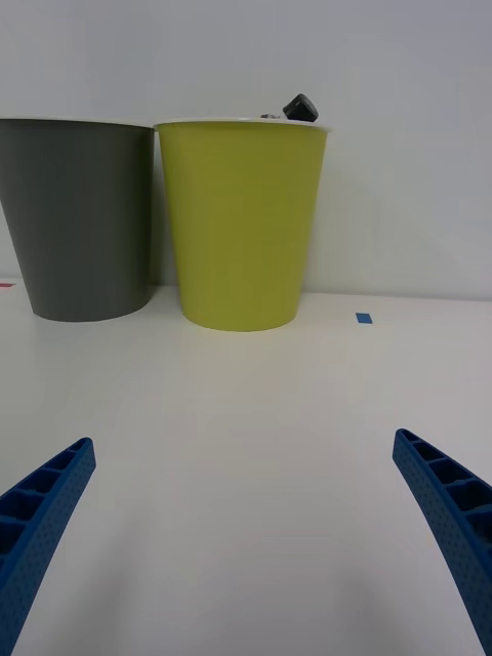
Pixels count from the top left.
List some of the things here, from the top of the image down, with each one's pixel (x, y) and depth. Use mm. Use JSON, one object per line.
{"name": "black plastic object", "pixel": [300, 108], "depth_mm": 399}
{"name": "yellow-green bucket", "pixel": [242, 194], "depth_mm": 416}
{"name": "black plastic object", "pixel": [76, 196], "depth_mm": 435}
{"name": "blue tape piece", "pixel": [362, 318], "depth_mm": 542}

